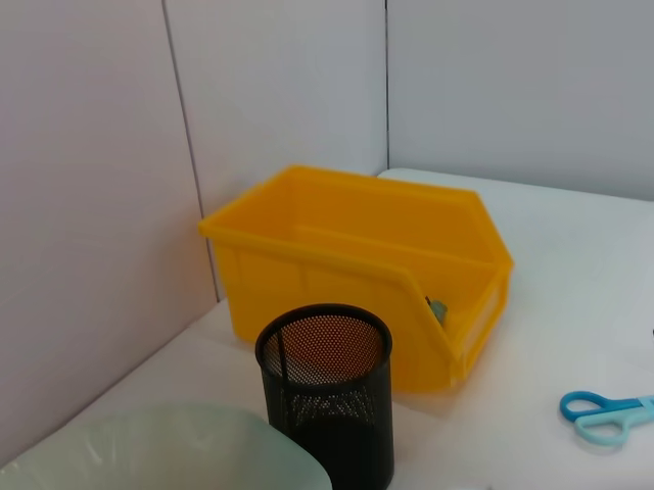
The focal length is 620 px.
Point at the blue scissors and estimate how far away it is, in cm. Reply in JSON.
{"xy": [603, 413], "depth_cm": 43.5}
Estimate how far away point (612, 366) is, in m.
0.49
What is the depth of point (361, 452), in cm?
37.2
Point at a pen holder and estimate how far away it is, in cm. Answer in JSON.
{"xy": [327, 399], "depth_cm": 34.7}
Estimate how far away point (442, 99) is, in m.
0.84
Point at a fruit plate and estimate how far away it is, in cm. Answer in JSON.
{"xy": [175, 449], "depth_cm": 39.5}
